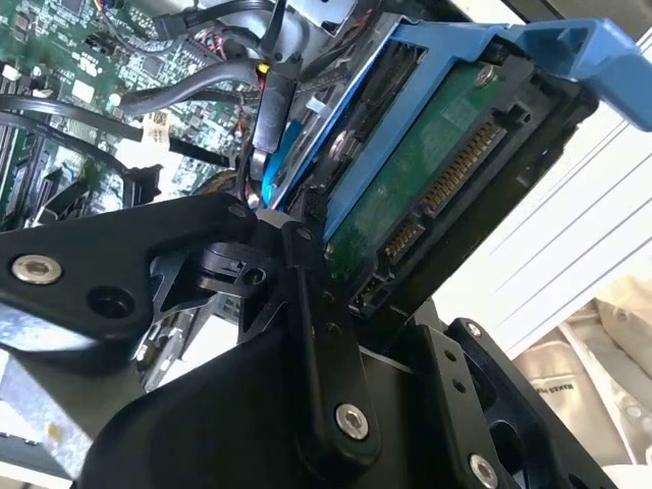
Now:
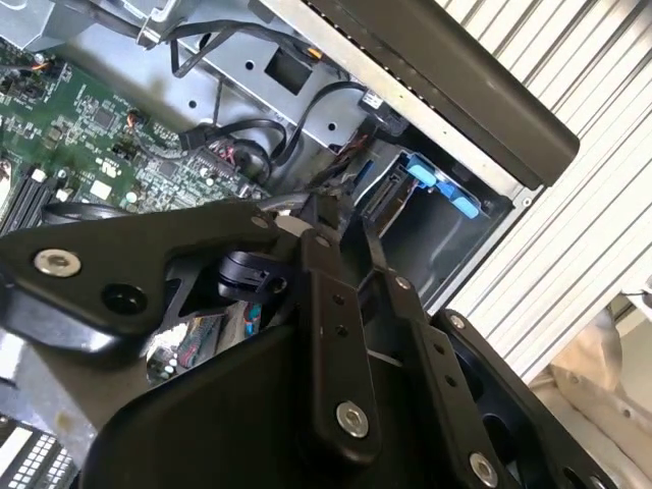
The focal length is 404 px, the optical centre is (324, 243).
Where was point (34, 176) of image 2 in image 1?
[5, 74]
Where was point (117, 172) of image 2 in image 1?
[98, 70]
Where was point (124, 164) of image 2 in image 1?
[104, 60]
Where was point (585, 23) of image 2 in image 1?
out of view
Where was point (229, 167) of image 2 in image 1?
[220, 62]
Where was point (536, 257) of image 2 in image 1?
[591, 177]
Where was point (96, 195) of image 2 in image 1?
[79, 97]
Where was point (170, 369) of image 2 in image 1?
hidden
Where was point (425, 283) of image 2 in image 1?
hidden
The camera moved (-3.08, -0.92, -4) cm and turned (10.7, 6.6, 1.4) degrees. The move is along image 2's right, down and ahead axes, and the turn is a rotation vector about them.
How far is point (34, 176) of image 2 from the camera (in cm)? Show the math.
Match in image 1: (5, 74)
Lens distortion: small
With the camera's turn undone = (5, 74) rotated by (-10.7, -6.6, -1.4) degrees = (-59, 153)
Shift in x = -59 - 34 = -93 px
Pixels from centre = -59 - 324 = -383 px
Depth = (focal length * move right - pixels from centre * move ahead) / shift = (404 * (-3.08) - (-383) * (-4)) / (-93) = (-1244.32 - 1532) / (-93) = -2776.32 / (-93) = 29.9 cm
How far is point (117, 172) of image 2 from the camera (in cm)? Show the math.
Match in image 1: (98, 70)
Lens distortion: small
With the camera's turn undone = (98, 70) rotated by (-10.7, -6.6, -1.4) degrees = (45, 151)
Shift in x = 45 - 117 = -72 px
Pixels from centre = 45 - 324 = -279 px
Depth = (focal length * move right - pixels from centre * move ahead) / shift = (404 * (-3.08) - (-279) * (-4)) / (-72) = (-1244.32 - 1116) / (-72) = -2360.32 / (-72) = 32.8 cm
